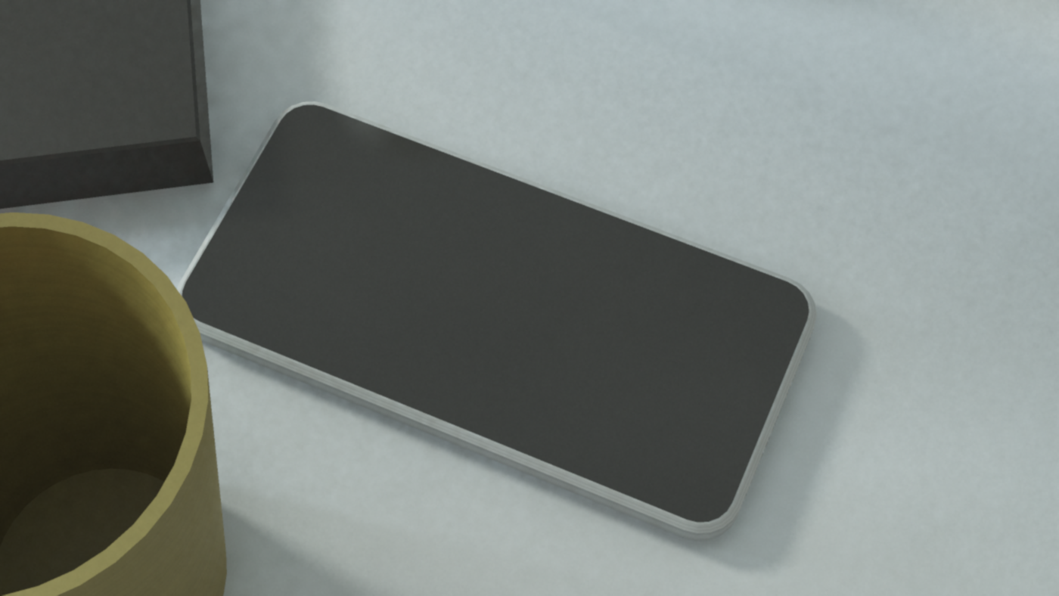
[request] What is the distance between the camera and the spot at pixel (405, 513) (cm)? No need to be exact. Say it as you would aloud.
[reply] Forty-two centimetres.
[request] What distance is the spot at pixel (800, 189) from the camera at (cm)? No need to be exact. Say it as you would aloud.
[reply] Forty-five centimetres.
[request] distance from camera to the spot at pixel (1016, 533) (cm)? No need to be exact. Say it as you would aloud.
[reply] Forty-one centimetres.
